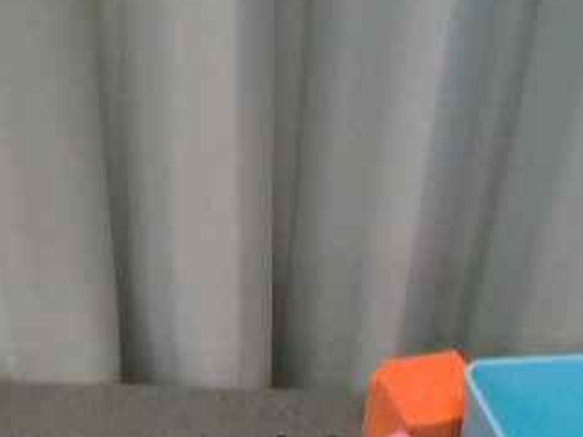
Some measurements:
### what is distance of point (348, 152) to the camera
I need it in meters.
0.493 meters

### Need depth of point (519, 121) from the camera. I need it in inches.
20.4 inches

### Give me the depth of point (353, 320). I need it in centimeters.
54.6 centimeters

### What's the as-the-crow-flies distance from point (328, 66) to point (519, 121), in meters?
0.142 meters

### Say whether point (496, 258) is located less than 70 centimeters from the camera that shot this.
Yes

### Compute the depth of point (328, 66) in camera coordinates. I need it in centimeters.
47.6 centimeters

